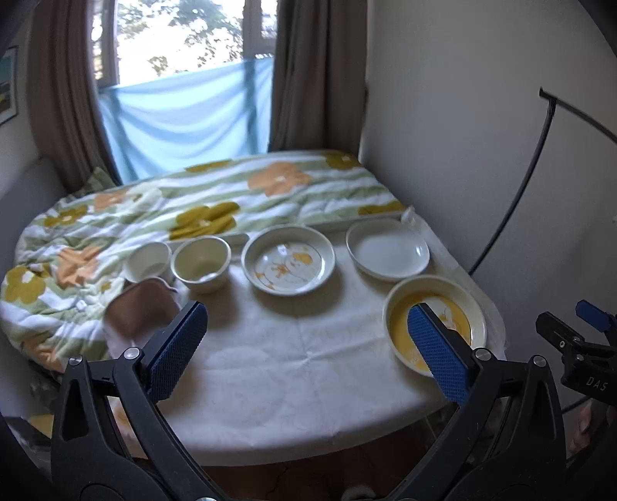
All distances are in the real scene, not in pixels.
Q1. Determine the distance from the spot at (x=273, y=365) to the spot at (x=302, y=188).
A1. My estimate is 825mm.

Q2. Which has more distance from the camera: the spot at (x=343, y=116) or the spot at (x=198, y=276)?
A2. I'd go with the spot at (x=343, y=116).

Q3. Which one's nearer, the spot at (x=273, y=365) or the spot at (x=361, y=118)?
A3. Going with the spot at (x=273, y=365).

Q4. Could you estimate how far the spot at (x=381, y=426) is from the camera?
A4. Approximately 238mm.

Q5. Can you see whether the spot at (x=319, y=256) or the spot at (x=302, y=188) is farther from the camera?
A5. The spot at (x=302, y=188).

